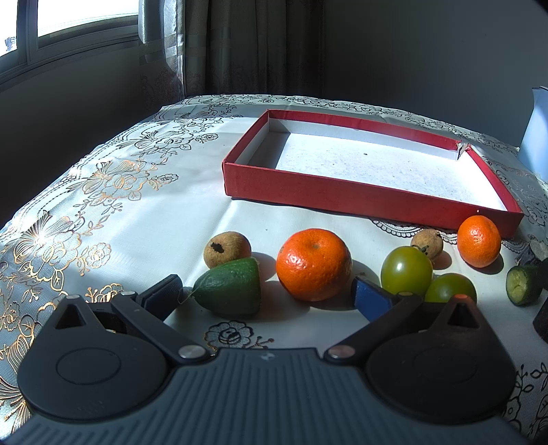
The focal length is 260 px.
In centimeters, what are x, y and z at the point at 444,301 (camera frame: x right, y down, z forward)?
(9.6, 4.6, 10.9)

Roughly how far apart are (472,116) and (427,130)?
929mm

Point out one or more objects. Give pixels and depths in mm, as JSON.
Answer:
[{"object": "smaller orange", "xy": [478, 241], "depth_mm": 147}, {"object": "large orange", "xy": [313, 264], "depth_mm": 132}, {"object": "brown round fruit", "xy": [227, 249], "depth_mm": 151}, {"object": "shallow red box", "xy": [298, 191], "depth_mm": 208}, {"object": "green avocado-shaped fruit", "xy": [230, 291], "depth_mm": 126}, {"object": "tablecloth", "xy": [144, 219], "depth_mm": 206}]

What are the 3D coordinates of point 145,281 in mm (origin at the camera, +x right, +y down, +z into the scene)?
(-81, 43, 154)

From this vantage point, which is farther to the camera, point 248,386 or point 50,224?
point 50,224

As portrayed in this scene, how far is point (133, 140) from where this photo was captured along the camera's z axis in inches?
14.15

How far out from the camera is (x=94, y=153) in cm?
33.5

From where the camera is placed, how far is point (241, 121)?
40.4 centimetres

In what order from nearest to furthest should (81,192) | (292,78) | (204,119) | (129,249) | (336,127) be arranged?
(129,249) → (81,192) → (336,127) → (204,119) → (292,78)

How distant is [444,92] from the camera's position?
3.106 feet

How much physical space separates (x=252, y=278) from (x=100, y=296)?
0.108 meters

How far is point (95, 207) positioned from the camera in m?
0.220

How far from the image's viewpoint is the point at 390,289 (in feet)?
0.443

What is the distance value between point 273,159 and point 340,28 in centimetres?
119.7

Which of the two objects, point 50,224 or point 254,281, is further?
point 50,224

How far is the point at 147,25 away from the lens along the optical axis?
0.527 metres

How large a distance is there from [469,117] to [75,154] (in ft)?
5.545

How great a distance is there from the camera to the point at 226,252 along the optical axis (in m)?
0.150
